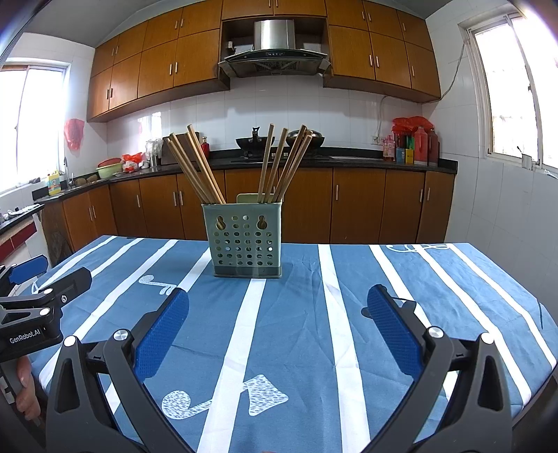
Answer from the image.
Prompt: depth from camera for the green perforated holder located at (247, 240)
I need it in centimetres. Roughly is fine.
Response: ~37 centimetres.

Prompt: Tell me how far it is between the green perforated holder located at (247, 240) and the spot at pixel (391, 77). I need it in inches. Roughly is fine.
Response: ~75 inches.

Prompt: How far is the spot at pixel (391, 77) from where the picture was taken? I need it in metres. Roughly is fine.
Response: ~1.33 metres.

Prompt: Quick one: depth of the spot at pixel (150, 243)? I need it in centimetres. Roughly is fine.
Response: ~53 centimetres.

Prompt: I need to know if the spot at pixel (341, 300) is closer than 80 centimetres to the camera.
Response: Yep.

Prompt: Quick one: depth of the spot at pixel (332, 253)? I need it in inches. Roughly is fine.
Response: ~19 inches.

